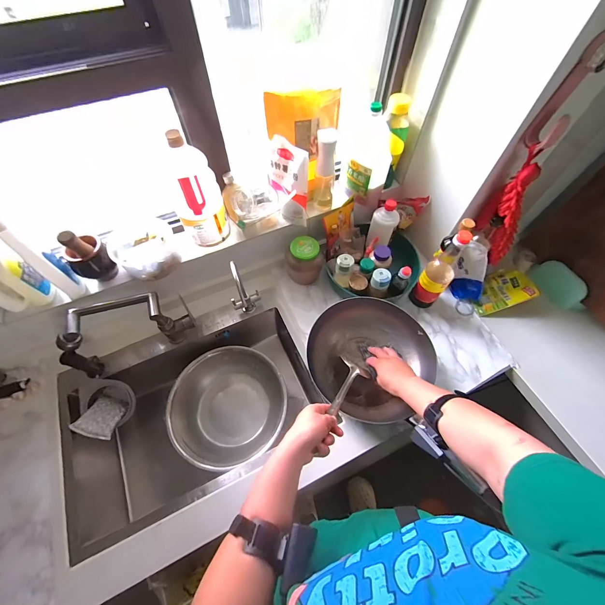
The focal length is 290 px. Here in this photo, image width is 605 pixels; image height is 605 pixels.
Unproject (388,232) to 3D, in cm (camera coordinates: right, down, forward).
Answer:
(25.4, -20.7, 84.9)

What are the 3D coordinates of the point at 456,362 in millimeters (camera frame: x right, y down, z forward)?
(430, 166, 801)

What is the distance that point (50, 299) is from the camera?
0.692 m

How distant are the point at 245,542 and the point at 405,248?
2.689ft

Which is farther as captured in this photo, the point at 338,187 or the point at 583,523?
the point at 338,187

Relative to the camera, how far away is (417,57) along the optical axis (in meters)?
0.698

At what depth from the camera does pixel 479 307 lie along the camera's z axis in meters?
0.883

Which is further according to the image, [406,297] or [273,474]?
[406,297]

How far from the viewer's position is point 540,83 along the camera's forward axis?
0.526 m

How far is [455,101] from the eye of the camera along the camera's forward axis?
687 millimetres

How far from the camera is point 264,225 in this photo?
831mm

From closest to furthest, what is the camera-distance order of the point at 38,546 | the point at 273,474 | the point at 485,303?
the point at 273,474 < the point at 38,546 < the point at 485,303

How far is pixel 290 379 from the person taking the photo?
0.941 metres

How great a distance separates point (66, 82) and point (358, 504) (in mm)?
1590

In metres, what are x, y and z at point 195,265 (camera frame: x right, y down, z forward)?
(-0.293, -0.101, 0.787)

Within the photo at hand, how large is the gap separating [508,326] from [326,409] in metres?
0.630

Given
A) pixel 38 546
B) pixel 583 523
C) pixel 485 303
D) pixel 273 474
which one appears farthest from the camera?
pixel 485 303

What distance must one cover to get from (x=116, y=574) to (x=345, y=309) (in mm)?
779

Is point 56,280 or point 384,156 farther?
point 384,156

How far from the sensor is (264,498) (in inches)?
15.31

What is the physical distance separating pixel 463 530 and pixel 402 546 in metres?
0.062

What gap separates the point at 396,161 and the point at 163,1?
0.634 m

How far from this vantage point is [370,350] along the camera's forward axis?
0.783m
